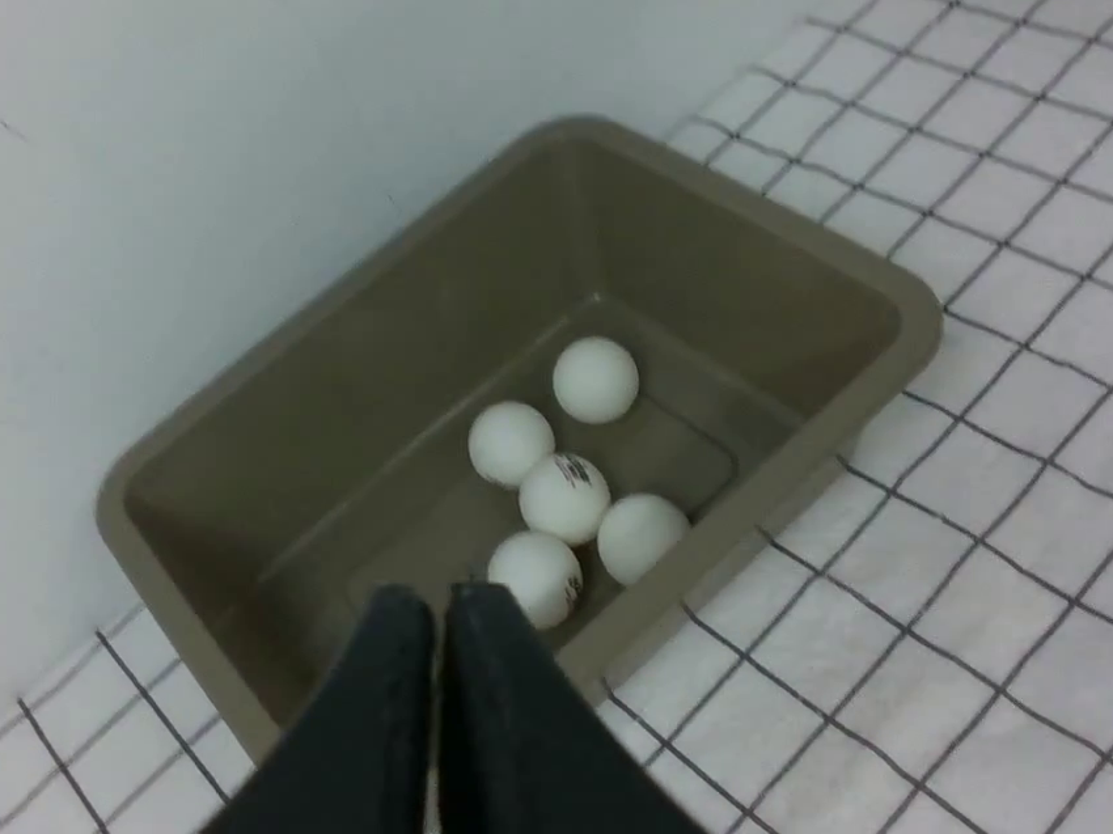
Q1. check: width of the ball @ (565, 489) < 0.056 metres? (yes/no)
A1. yes

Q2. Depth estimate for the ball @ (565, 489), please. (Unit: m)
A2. 0.504 metres

